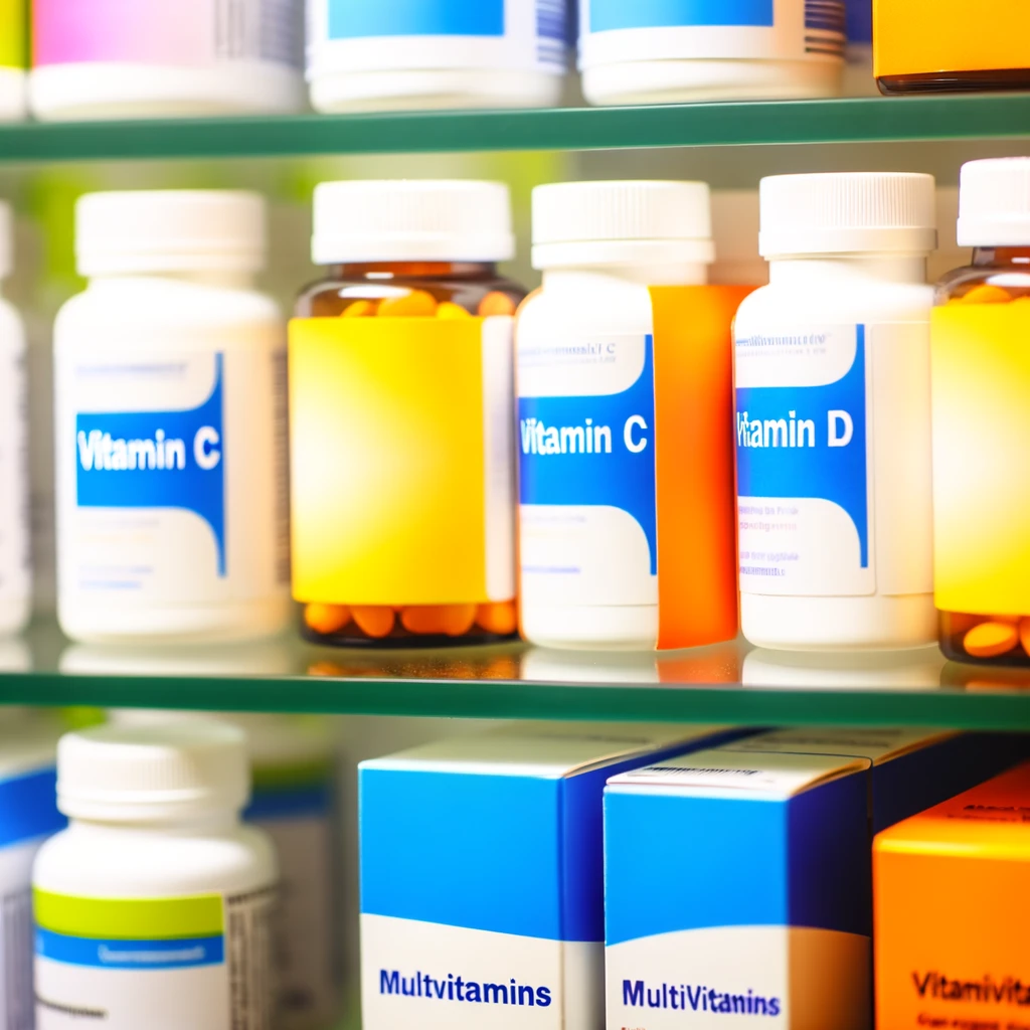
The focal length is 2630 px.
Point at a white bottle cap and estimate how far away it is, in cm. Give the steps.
Pixel: (412, 220)
Edge pixels: (315, 222), (511, 220)
Span in the image = √((511 − 315)² + (222 − 220)²) = 196 px
Physical span ≈ 4.6 cm
Depth = focal length × physical span / span in the image = 2630 × 4.6 / 196 = 61.7 cm
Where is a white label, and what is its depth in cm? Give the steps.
Pixel: (171, 470)
Edge pixels: (159, 602), (196, 332)
Span in the image = √((196 − 159)² + (602 − 332)²) = 273 px
Physical span ≈ 6.5 cm
Depth = focal length × physical span / span in the image = 2630 × 6.5 / 273 = 62.6 cm
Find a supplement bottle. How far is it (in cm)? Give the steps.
Pixel: (839, 416)
Edge pixels: (830, 647), (847, 173)
Span in the image = √((847 − 830)² + (647 − 173)²) = 474 px
Physical span ≈ 10.5 cm
Depth = focal length × physical span / span in the image = 2630 × 10.5 / 474 = 58.3 cm
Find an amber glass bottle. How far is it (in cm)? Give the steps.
Pixel: (414, 420)
Edge pixels: (401, 643), (410, 185)
Span in the image = √((410 − 401)² + (643 − 185)²) = 458 px
Physical span ≈ 10.7 cm
Depth = focal length × physical span / span in the image = 2630 × 10.7 / 458 = 61.4 cm
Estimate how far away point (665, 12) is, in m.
0.591
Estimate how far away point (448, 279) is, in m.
0.622
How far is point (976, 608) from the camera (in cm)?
57.2
